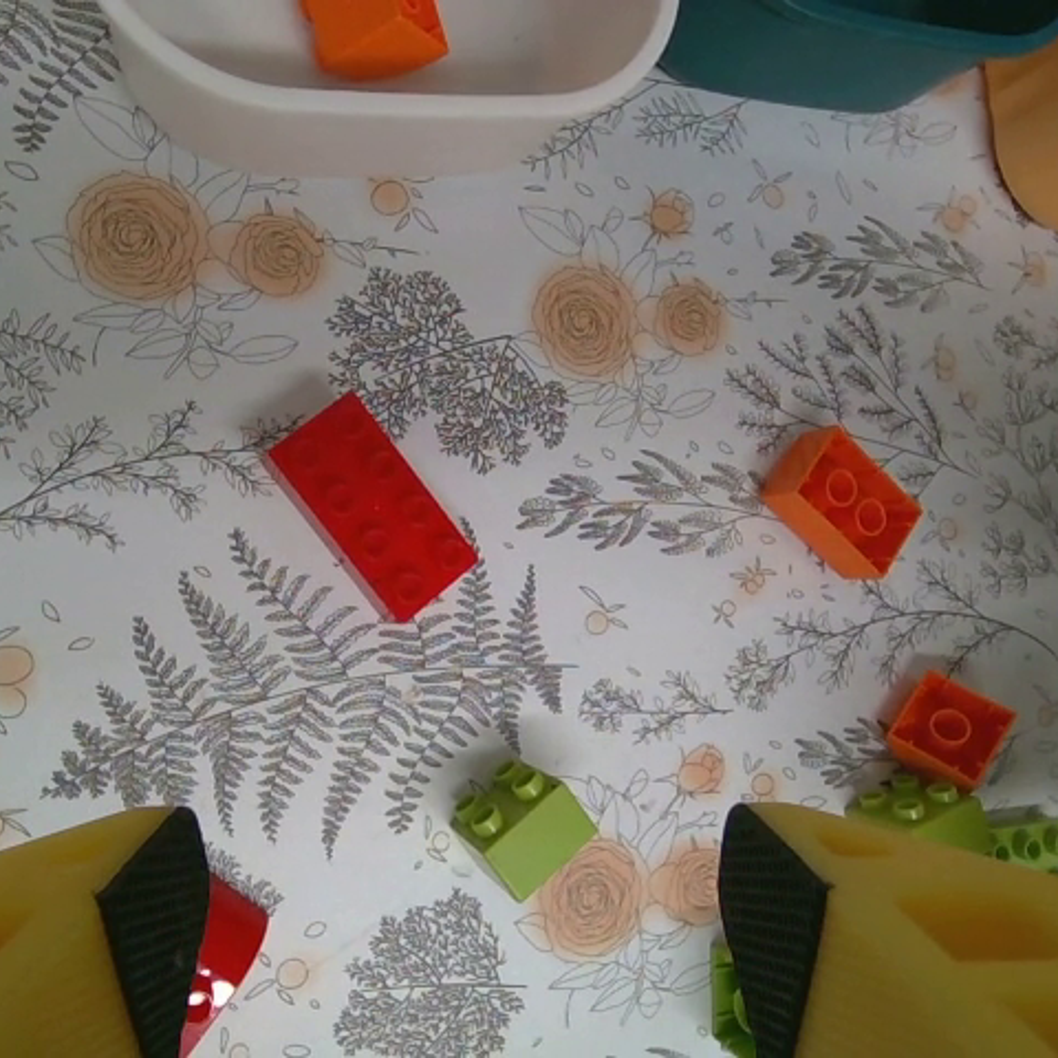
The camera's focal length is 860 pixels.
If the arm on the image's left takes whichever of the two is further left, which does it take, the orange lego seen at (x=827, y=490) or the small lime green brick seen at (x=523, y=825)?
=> the small lime green brick
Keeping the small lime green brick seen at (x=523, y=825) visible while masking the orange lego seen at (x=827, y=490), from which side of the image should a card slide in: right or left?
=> right
